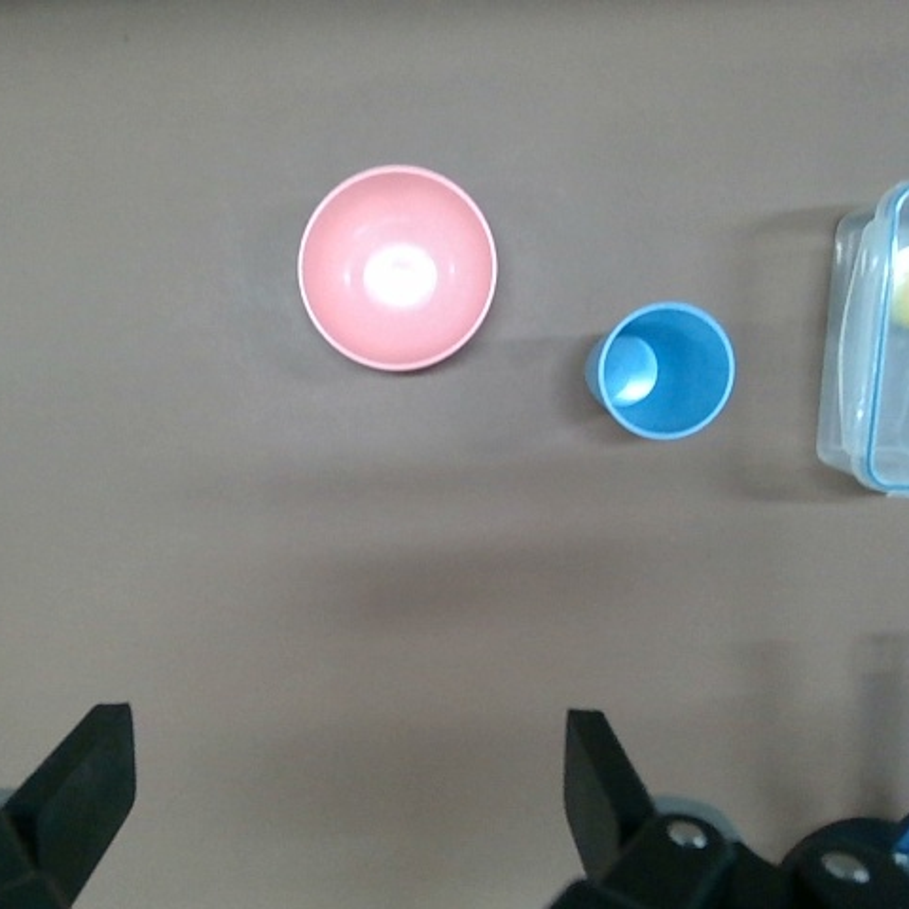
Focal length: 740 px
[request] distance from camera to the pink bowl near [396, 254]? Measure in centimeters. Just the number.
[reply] 53.5
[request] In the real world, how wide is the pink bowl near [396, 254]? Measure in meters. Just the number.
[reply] 0.137
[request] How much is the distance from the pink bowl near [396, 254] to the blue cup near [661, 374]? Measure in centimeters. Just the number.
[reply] 21.5
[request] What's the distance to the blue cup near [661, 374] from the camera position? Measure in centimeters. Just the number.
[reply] 54.3
